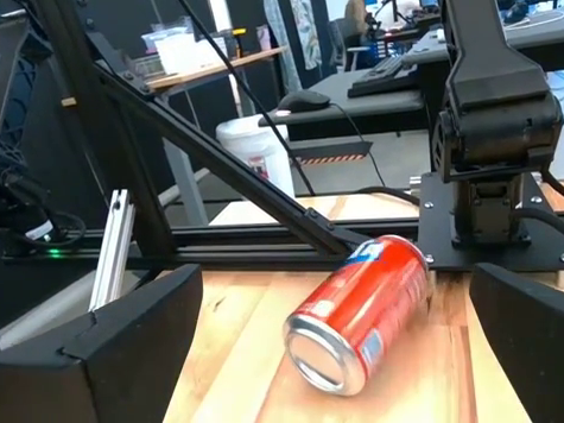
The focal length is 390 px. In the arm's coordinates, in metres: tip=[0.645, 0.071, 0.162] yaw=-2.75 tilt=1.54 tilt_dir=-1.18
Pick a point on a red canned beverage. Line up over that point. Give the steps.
Red canned beverage: pixel (346, 323)
Where the gripper would land: below the picture
Error right in the picture ≈ -0.001 m
Error up in the picture ≈ 0.095 m
Picture right, in the arm's axes = (cos(yaw), sin(yaw)) = (cos(-2.75), sin(-2.75)) = (-0.924, -0.382)
Picture up, in the arm's axes = (-sin(yaw), cos(yaw)) = (0.382, -0.924)
Move = error right · picture right + error up · picture up = -0.001 · (-0.924, -0.382) + 0.095 · (0.382, -0.924) = (0.037, -0.087) m
Target = tip + move = (0.645, 0.071) + (0.037, -0.087) = (0.682, -0.016) m
Length of the move = √(0.037² + (-0.087)²) = 0.095 m
Already lined up (within 0.02 m)? 0.095 ≥ 0.02, so no
